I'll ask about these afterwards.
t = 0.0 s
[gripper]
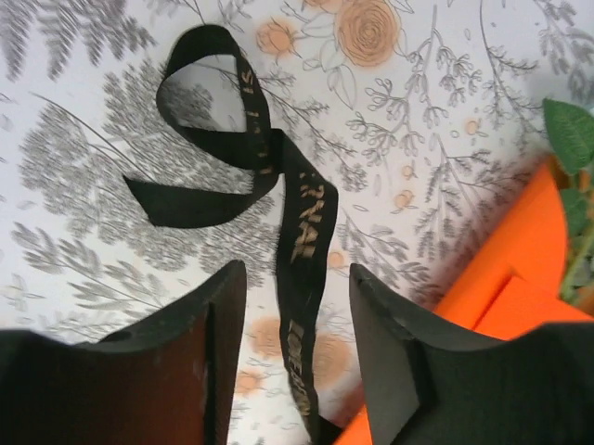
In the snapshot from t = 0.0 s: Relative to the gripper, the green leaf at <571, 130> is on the right.
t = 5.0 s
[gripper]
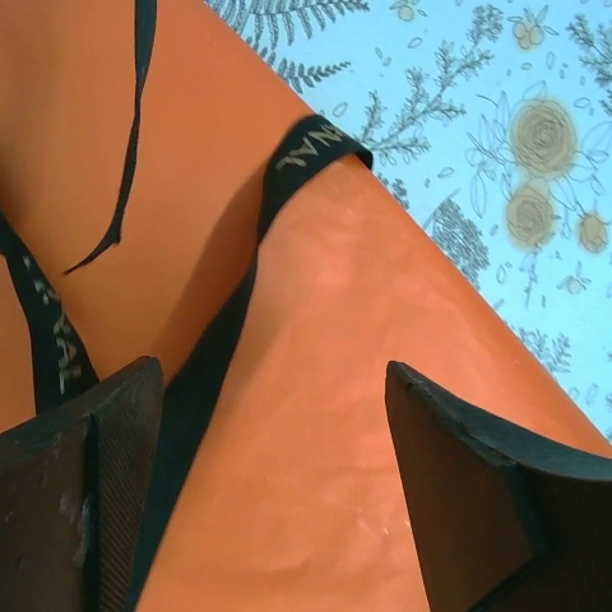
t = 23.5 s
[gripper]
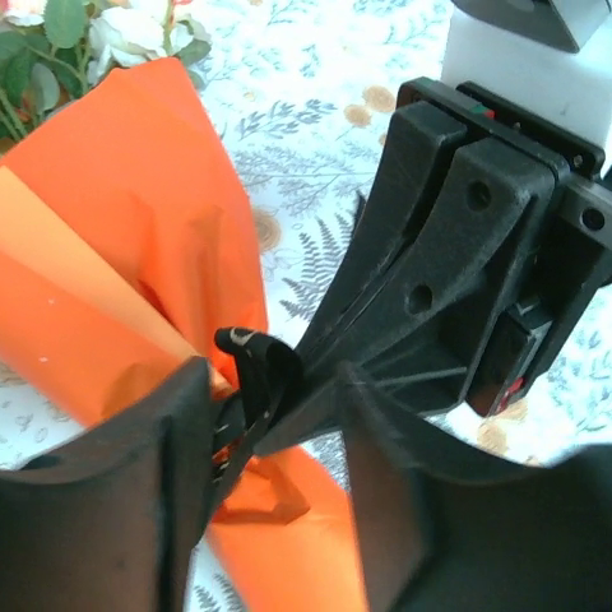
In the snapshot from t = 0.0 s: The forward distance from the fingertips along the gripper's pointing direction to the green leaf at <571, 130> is 0.110m.
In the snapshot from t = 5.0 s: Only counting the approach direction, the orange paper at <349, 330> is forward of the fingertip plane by 0.038m.
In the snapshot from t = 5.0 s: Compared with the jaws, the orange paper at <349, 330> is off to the right.
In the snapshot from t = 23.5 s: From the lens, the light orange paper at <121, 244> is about 0.283m away.
